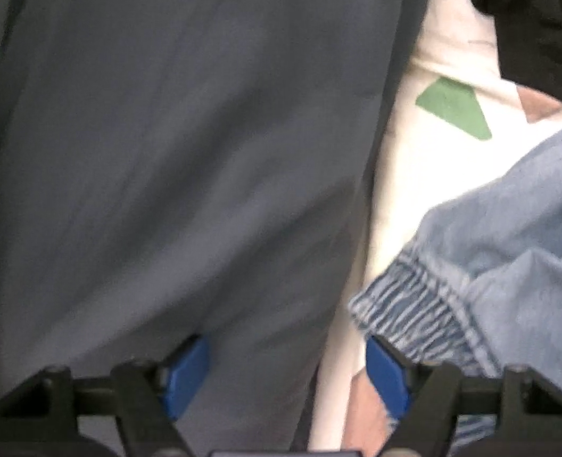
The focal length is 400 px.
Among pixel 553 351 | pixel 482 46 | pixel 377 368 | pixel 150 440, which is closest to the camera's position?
pixel 150 440

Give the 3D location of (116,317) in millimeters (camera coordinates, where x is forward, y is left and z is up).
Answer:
(137, 62, -33)

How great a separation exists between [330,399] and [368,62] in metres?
0.201

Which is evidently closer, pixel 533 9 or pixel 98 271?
pixel 98 271

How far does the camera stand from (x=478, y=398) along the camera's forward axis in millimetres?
83

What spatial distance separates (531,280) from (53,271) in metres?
0.213

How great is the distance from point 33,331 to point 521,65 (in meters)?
0.286

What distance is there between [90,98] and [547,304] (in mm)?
222

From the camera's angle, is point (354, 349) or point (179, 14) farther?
point (354, 349)

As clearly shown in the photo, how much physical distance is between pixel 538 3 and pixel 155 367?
0.900ft

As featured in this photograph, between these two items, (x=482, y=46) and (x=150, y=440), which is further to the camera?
(x=482, y=46)

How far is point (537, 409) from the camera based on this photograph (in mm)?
73

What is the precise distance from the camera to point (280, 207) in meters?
0.176

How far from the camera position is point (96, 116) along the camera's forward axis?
0.120m

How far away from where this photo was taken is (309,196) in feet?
0.615

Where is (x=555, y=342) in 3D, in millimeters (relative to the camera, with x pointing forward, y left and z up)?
(158, -139, -56)

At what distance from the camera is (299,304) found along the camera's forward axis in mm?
191

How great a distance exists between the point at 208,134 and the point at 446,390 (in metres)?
0.122

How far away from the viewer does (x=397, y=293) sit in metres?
0.200

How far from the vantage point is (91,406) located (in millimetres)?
82

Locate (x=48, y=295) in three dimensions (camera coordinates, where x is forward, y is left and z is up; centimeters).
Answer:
(11.9, 8.2, -2.3)

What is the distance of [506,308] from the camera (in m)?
0.175

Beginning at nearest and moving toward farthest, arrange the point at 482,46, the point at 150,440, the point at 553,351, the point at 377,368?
the point at 150,440 → the point at 377,368 → the point at 553,351 → the point at 482,46
